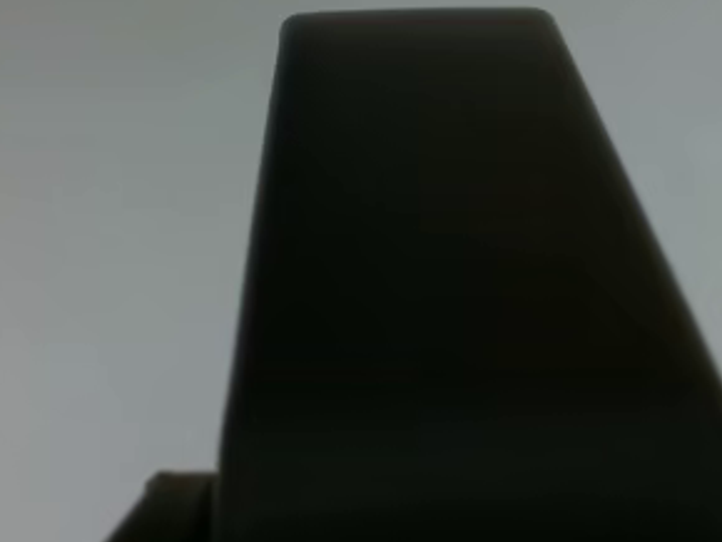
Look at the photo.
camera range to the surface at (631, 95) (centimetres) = 30.8
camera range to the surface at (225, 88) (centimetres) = 30.7
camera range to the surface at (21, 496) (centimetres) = 33.3
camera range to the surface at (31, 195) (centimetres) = 31.3
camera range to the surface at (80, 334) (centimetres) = 32.3
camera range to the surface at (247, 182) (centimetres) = 31.3
